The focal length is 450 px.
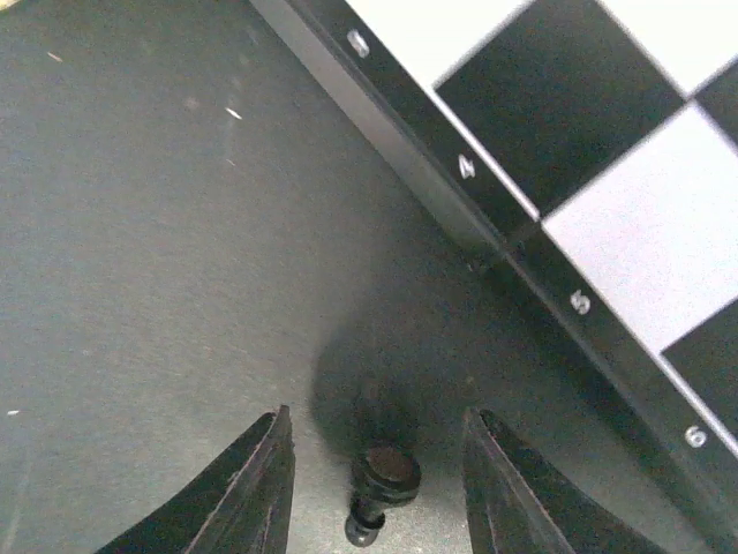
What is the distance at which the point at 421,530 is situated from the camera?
0.106 meters

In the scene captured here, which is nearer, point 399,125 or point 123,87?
point 399,125

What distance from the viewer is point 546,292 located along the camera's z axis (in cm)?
8.4

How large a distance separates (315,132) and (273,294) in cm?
3.9

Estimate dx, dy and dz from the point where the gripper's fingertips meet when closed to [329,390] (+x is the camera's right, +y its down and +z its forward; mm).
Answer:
(-11, -6, 12)

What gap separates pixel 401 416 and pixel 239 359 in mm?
42

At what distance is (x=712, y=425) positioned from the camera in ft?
0.263

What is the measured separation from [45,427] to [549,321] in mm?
131

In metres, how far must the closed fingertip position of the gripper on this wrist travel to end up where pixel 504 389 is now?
0.030

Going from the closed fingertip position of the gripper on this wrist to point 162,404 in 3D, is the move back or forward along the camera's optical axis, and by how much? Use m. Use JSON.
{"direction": "forward", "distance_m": 0.020}

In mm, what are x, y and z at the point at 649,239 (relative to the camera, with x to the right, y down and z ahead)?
(51, -7, 80)

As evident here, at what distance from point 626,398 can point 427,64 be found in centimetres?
7.2

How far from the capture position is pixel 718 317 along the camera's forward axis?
0.079 metres

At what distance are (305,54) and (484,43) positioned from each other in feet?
0.118

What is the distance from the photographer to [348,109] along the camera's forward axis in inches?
3.62

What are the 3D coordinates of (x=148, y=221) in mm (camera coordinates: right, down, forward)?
(-54, -14, 113)

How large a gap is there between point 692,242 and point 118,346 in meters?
0.130

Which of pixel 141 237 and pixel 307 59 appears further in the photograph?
pixel 141 237

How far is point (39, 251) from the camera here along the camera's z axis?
0.119m

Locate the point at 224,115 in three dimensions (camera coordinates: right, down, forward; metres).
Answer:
(-0.034, -0.039, 0.108)

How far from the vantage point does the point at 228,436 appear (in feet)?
0.370

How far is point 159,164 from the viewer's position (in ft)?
0.366

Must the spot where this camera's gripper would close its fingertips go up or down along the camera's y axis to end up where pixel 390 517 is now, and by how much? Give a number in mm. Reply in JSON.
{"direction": "down", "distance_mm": 24}

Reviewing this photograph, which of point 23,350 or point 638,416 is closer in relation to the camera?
point 638,416

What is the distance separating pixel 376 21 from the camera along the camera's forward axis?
0.281ft
